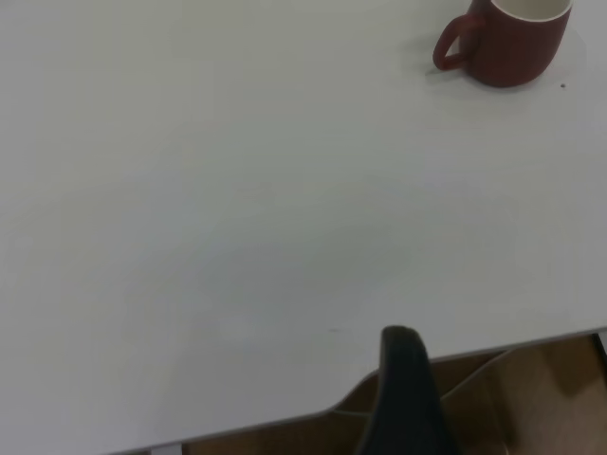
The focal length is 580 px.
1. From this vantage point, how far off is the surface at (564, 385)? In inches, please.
Approx. 47.8 inches.
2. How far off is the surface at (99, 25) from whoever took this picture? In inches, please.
Approx. 24.0 inches.
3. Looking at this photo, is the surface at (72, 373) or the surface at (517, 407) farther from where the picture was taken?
The surface at (517, 407).
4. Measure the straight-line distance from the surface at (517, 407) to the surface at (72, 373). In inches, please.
Approx. 38.9 inches.
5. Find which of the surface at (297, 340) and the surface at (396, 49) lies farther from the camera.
The surface at (396, 49).
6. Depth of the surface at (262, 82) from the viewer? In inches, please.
Approx. 22.9 inches.
